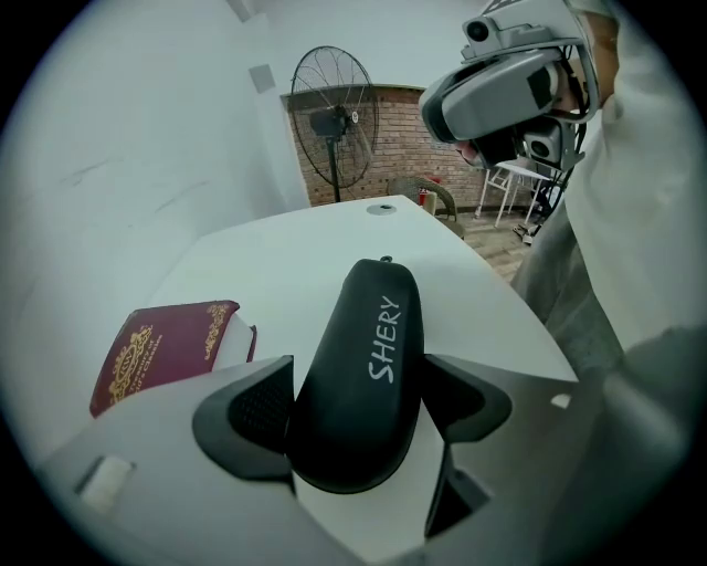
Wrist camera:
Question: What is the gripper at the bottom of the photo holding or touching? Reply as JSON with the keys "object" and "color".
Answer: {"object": "case", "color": "black"}

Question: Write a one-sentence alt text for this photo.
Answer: A wide-angle view over a white table shows gripper jaws around a black item, with a dark red item to the left and a brick wall behind.

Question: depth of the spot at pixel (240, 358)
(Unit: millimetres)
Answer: Somewhere near 116 millimetres.

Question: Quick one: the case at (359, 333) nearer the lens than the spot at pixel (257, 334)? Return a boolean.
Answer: true

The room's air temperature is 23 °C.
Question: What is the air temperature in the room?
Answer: 23 °C

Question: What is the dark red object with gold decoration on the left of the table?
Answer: A hardcover book

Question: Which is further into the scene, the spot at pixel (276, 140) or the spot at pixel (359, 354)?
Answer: The spot at pixel (276, 140).

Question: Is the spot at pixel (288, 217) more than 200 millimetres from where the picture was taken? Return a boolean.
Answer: true

